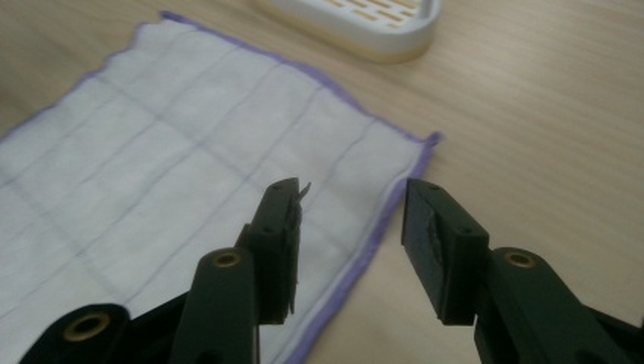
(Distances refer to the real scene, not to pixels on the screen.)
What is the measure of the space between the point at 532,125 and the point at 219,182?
0.199 m

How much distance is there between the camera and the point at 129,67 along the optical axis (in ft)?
0.877

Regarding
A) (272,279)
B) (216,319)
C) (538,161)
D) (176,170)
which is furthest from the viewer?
(176,170)

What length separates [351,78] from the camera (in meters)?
0.238

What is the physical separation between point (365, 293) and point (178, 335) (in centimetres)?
13.0

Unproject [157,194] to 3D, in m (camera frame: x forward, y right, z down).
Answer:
(0.208, -0.103, 0.007)

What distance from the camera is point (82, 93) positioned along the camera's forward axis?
0.258 m

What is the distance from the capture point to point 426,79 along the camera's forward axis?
231mm

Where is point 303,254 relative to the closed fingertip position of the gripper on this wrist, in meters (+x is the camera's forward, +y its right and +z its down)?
(0.069, -0.019, 0.031)

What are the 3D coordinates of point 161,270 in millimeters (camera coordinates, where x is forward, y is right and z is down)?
(185, -89, 49)

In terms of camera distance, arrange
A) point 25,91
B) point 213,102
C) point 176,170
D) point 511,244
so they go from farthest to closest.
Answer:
1. point 25,91
2. point 213,102
3. point 176,170
4. point 511,244

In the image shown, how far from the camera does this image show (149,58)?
0.887 feet

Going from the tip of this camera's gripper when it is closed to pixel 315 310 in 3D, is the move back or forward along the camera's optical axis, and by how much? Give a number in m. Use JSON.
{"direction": "forward", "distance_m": 0.054}

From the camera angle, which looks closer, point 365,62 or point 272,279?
point 272,279

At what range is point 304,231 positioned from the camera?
187 mm

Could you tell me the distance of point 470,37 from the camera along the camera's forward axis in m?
0.246

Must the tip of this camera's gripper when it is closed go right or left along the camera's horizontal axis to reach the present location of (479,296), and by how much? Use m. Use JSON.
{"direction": "right", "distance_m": 0.026}

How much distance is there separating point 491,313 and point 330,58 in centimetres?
22.2

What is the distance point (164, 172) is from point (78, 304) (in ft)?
0.288

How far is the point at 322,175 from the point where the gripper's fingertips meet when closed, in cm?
9.2

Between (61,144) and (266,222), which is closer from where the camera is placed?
(266,222)

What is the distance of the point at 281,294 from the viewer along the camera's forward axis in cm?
7.4

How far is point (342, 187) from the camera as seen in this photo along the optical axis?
0.650ft

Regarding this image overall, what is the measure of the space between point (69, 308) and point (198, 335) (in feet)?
0.596

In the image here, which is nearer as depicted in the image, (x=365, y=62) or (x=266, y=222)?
(x=266, y=222)

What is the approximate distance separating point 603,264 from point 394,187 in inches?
4.30

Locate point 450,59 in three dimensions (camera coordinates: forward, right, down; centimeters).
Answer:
(23.7, 9.4, -8.9)
